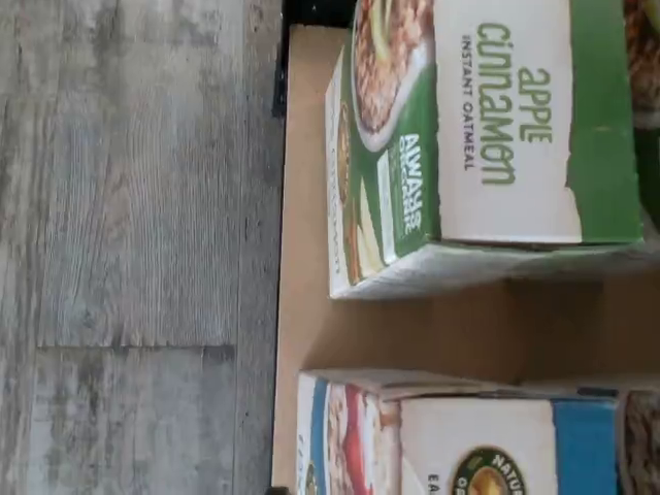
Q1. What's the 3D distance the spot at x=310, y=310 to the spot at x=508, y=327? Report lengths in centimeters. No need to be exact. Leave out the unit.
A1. 12

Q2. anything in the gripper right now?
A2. No, nothing visibly held

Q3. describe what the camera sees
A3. Looking down at green and blue food boxes, including apple cinnamon instant oatmeal, on a tan shelf-like surface beside a grey wood-look floor.

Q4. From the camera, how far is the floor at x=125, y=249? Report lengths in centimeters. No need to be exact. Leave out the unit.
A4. 44

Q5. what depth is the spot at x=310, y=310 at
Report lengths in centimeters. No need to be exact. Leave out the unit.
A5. 37

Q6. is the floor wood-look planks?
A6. Yes, grey wood-look planks

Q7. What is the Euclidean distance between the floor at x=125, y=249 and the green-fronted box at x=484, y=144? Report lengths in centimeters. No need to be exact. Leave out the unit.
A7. 33

